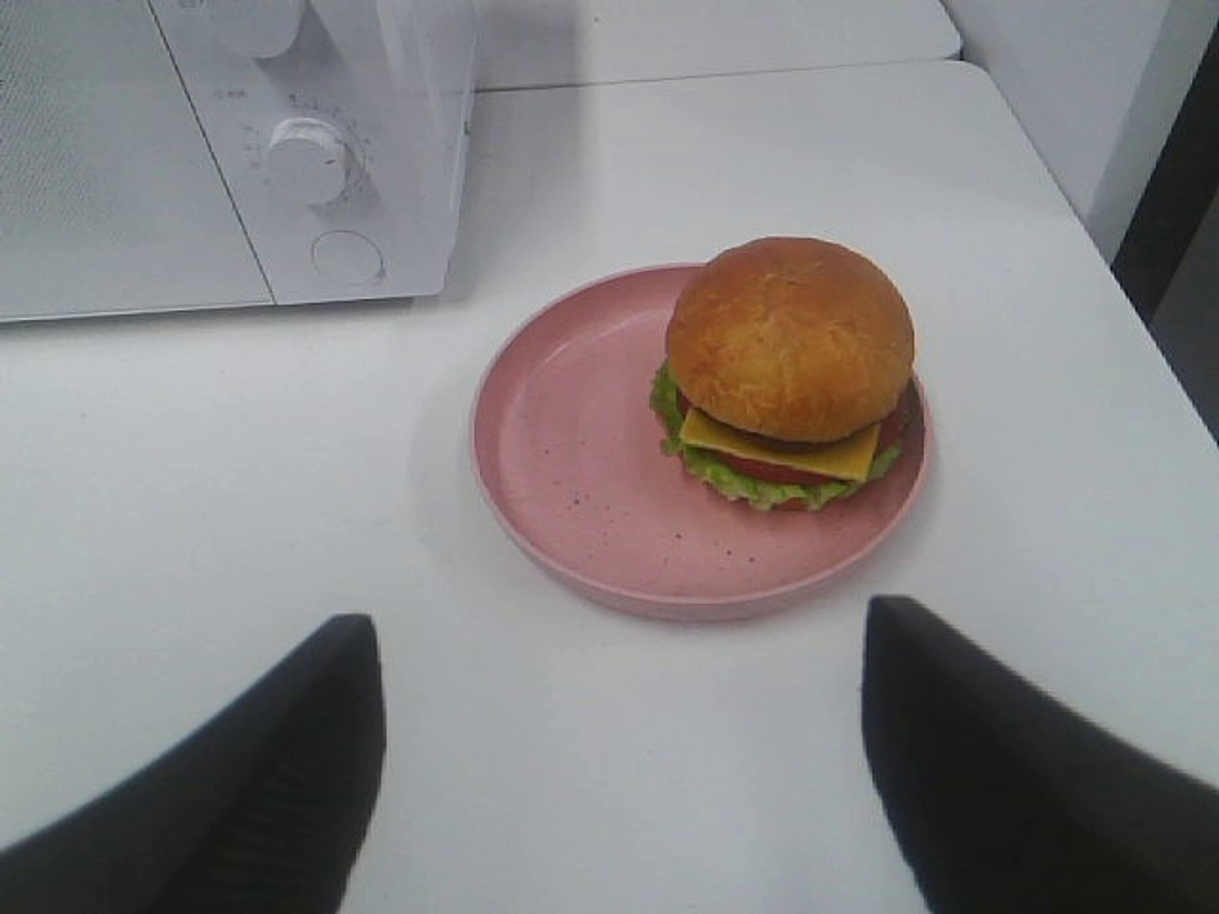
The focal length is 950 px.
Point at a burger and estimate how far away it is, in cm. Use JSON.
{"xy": [781, 385], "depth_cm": 35.9}
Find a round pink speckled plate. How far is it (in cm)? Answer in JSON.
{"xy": [606, 513], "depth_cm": 42.6}
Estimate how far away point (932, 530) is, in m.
0.430
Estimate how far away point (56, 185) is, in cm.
45.2
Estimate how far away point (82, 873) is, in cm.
6.6
